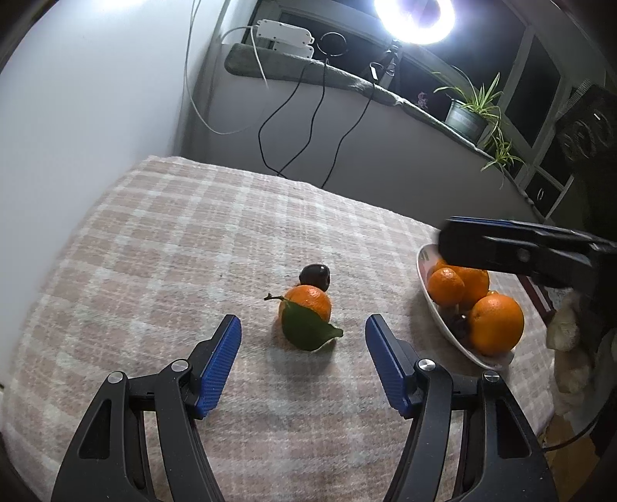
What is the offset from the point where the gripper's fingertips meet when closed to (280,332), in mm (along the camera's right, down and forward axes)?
(-17, 19, 32)

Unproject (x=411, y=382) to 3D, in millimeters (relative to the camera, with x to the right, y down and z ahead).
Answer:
(37, 44, 68)

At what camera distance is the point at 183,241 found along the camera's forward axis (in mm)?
189

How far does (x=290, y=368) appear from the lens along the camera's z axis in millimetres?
144

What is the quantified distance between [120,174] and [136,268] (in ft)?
0.609

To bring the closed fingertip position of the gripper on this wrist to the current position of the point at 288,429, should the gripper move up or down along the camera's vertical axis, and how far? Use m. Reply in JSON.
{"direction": "down", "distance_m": 0.067}

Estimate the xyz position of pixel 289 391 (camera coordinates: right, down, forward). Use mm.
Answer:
(-9, 84, 131)

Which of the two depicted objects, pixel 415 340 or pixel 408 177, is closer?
pixel 415 340

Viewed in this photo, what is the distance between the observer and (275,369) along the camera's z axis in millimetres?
140

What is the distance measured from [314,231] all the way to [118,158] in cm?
27.6

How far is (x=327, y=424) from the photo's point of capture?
121 mm

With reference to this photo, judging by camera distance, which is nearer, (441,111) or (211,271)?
(211,271)

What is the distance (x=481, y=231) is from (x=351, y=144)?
1.793 feet

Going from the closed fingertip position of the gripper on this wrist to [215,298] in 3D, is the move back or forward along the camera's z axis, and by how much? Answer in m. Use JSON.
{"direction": "forward", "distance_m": 0.031}

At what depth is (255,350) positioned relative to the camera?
14.5 centimetres

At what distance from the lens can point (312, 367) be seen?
0.490 feet

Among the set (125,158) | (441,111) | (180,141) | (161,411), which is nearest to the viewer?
(161,411)

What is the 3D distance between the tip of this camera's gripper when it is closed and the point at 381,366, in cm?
5.4

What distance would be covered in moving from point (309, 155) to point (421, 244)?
1.198ft

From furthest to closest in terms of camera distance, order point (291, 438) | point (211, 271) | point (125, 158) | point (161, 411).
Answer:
point (125, 158)
point (211, 271)
point (291, 438)
point (161, 411)

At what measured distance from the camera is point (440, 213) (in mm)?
721

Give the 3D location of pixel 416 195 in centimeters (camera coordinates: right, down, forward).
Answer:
(35.1, -19.0, 66.5)

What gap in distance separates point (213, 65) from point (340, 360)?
1.973 feet

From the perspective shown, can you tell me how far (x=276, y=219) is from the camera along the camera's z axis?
9.98 inches

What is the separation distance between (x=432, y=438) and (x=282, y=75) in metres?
0.585

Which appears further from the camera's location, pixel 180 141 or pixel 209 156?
pixel 209 156

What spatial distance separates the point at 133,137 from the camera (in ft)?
0.789
